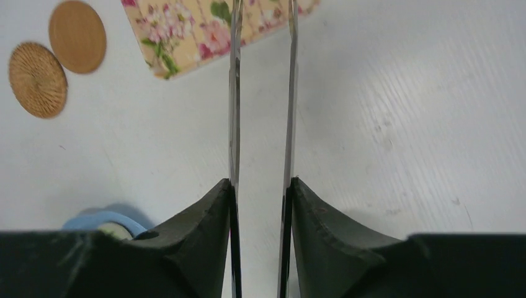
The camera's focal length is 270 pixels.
So how far away from us is the woven brown round coaster located at (37,77) in this picture?
1. 385 millimeters
2. 184 millimeters

1

how far from the smooth brown round coaster located at (77,33) are the gripper tips right now
1. 187 millimeters
2. 1276 millimeters
3. 673 millimeters
4. 355 millimeters

4

Horizontal alignment with the floral tray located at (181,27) requires moving which way, left or right?
1. right
2. left

2

Work out how far the floral tray is from the camera's viewpoint.
1. 306 millimeters
2. 1968 millimeters
3. 1059 millimeters
4. 570 millimeters

1

Determine the left-right offset of the woven brown round coaster located at (37,77) from the fingertips.
1. right by 327 millimeters
2. left by 327 millimeters

2

